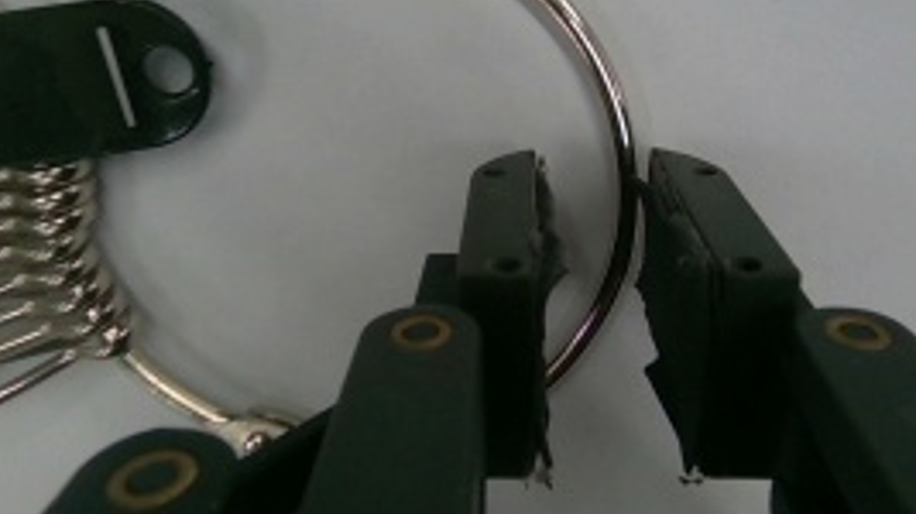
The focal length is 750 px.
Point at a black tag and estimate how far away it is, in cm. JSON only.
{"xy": [25, 80], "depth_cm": 10.2}
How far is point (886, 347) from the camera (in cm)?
6.5
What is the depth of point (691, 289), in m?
0.076
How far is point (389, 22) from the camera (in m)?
0.110
